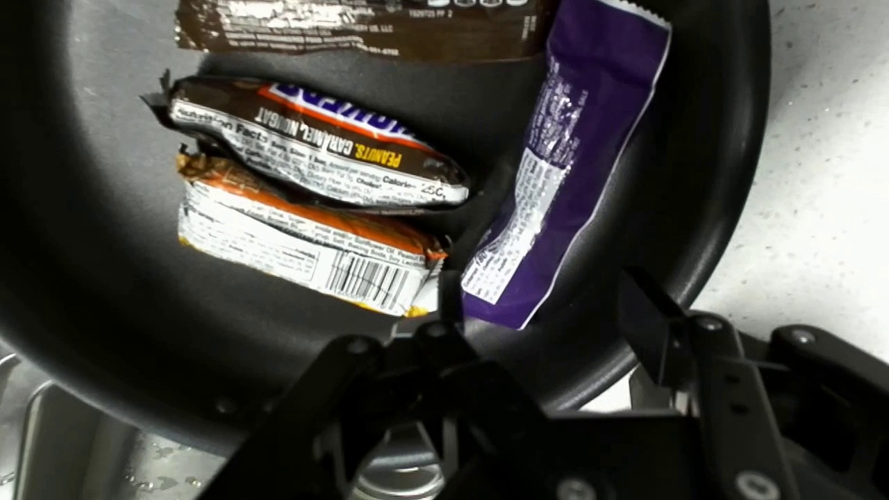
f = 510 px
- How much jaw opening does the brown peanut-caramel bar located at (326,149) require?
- Looks like 3.7cm.
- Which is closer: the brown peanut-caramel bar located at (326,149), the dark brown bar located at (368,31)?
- Looks like the dark brown bar.
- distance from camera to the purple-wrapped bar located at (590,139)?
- 17.9cm.
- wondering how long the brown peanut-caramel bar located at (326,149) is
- 11.0cm, roughly.
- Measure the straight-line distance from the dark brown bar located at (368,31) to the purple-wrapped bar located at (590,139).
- Roughly 8.4cm in a straight line.
